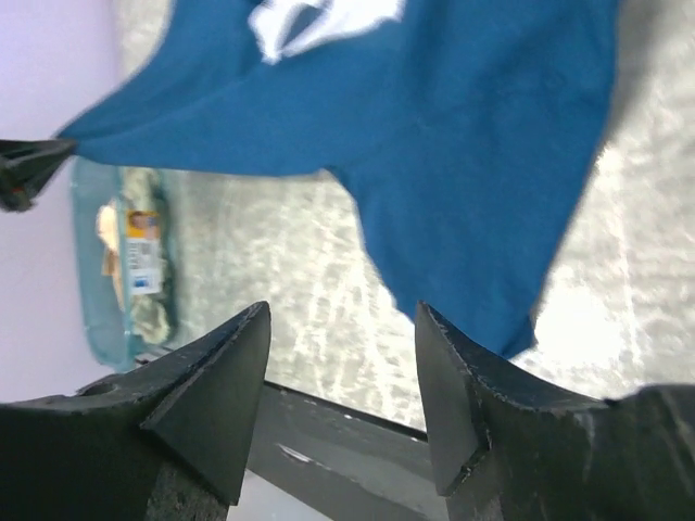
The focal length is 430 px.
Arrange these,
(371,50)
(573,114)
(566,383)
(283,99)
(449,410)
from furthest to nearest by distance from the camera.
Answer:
(283,99) → (371,50) → (566,383) → (573,114) → (449,410)

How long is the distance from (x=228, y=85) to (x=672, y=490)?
489 mm

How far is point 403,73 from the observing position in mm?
283

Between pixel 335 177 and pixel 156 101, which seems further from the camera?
pixel 156 101

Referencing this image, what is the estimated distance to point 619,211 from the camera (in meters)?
0.24

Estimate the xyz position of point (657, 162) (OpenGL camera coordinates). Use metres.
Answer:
(0.159, 0.051, -0.222)

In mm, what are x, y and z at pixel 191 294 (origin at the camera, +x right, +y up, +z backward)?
(-247, -55, -640)

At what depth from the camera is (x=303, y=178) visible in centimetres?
42.0

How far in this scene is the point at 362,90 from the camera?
0.33m

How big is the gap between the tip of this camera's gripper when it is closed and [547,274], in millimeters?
173

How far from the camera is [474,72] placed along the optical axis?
258 mm

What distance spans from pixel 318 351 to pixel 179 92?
34.8 centimetres

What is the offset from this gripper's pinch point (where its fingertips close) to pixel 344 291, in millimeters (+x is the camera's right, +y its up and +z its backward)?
(-5, -12, -251)

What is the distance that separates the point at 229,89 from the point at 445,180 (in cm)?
27.1

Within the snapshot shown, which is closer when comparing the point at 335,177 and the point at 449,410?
the point at 449,410

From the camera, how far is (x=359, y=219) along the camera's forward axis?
1.185ft

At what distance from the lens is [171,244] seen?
0.68 meters

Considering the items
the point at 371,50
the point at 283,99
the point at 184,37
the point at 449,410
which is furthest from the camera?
the point at 184,37

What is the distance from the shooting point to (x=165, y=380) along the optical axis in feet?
0.26

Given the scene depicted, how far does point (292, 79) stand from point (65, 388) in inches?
28.03

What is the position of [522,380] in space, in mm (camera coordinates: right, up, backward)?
(32, -23, -80)

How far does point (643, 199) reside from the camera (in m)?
0.23

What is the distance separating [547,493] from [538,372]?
0.819 ft

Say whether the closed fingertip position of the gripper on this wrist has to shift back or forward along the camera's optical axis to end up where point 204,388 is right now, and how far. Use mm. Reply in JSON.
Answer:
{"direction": "back", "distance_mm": 64}

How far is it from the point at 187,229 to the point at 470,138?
47.9 centimetres

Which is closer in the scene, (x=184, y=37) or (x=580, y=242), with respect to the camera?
(x=580, y=242)

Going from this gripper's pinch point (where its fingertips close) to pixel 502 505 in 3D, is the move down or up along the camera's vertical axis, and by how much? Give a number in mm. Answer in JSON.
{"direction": "down", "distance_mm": 20}
